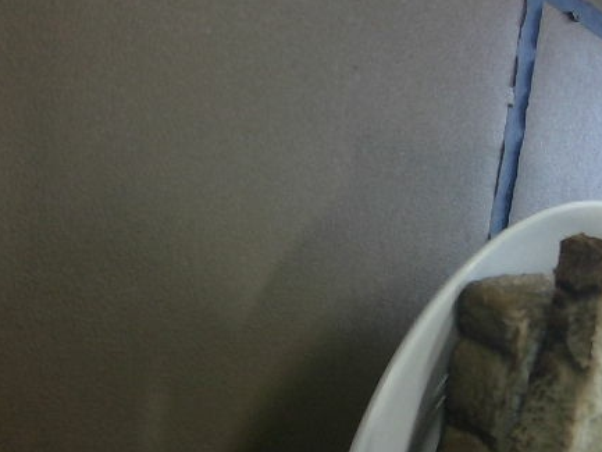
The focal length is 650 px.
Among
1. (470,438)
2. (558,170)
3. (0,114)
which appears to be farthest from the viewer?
(558,170)

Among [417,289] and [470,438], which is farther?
[417,289]

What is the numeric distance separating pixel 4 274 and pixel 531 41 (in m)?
0.18

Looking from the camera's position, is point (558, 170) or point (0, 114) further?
point (558, 170)

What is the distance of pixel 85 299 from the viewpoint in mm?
140

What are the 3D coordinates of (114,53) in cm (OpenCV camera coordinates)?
(-4.0, -3.8, 14.2)

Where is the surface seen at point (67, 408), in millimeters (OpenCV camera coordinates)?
(-49, 38, 138)

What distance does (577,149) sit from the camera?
0.23 meters

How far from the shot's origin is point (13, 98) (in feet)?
0.43

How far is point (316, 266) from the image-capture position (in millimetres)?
172

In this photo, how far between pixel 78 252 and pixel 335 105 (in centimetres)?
7.7

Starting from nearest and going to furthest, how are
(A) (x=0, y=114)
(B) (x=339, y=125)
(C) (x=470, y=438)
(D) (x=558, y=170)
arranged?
1. (A) (x=0, y=114)
2. (C) (x=470, y=438)
3. (B) (x=339, y=125)
4. (D) (x=558, y=170)

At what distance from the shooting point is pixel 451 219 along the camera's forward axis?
0.652 feet

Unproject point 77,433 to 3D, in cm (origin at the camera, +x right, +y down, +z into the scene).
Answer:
(-4.7, 4.4, 13.9)

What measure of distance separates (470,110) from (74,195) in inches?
4.89

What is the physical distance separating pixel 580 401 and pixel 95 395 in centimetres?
10.5

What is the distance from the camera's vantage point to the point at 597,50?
0.24m

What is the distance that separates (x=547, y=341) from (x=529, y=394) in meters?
0.01

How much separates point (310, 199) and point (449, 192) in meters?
0.05

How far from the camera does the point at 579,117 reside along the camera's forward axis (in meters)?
0.23

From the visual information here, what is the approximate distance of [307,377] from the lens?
17.0cm

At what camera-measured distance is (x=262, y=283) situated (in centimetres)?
16.3

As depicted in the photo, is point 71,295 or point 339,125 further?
point 339,125
